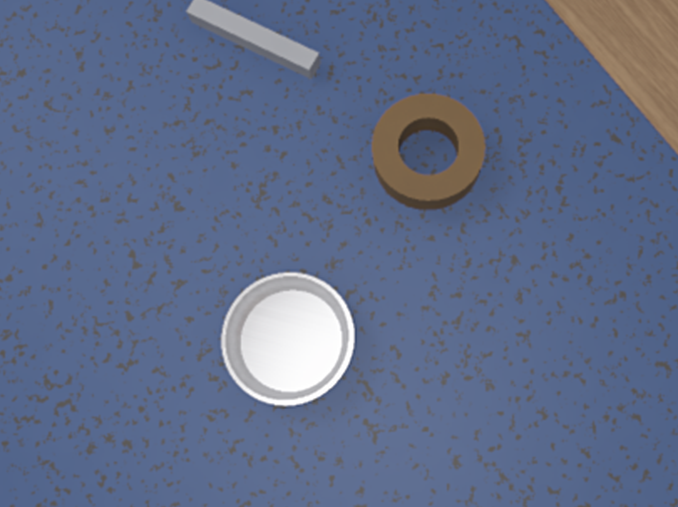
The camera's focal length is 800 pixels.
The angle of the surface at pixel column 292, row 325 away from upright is 90°.
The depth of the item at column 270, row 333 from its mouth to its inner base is 0.5 inches.
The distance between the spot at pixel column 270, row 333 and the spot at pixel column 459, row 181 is 4.9 inches.
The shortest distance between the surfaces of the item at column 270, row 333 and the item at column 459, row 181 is 2.3 inches.
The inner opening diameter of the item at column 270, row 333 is 2.4 inches.
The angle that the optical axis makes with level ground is 77°.
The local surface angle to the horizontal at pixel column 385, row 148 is 0°.
